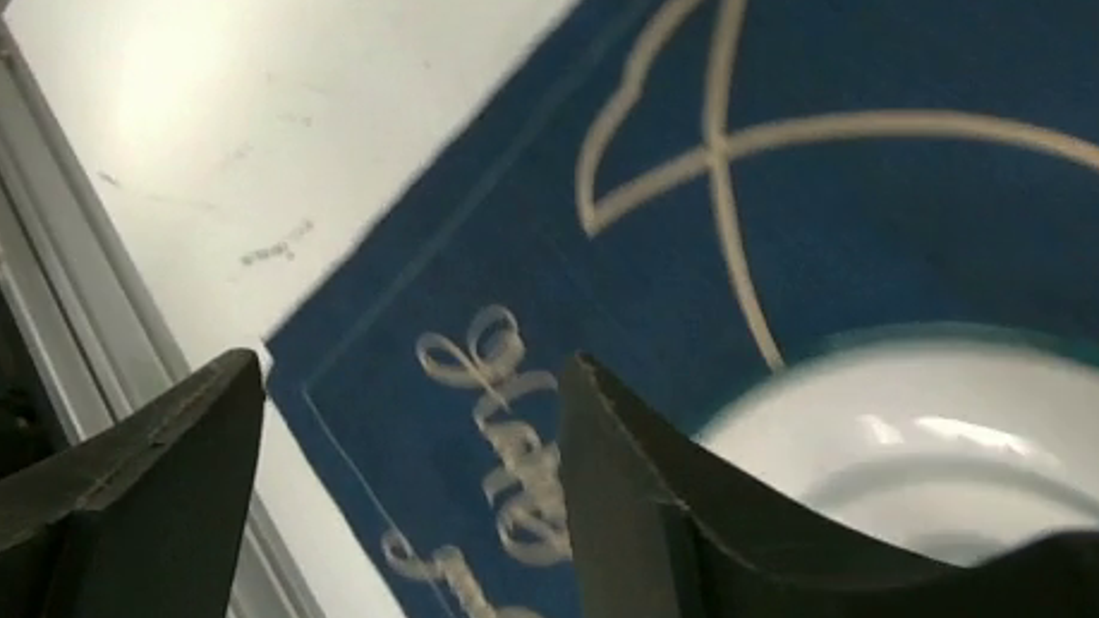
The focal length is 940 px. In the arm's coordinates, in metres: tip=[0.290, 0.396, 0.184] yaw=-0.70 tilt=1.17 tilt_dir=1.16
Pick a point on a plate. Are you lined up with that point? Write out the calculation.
Plate: pixel (949, 453)
Spot straight below the gripper: (722, 413)
Gap right in the image ≈ 0.060 m
Gap up in the image ≈ -0.012 m
Image right, in the arm's axes = (cos(yaw), sin(yaw)) = (cos(-0.70), sin(-0.70)) = (0.765, -0.644)
Image up, in the arm's axes = (-sin(yaw), cos(yaw)) = (0.644, 0.765)
Move = gap right × image right + gap up × image up = 0.060 × (0.765, -0.644) + (-0.012) × (0.644, 0.765) = (0.038, -0.048) m
Goal = tip + move = (0.290, 0.396) + (0.038, -0.048) = (0.328, 0.348) m
Length of the move = √(0.038² + (-0.048)²) = 0.061 m
Lined up (within 0.02 m)? 0.061 ≥ 0.02, so no
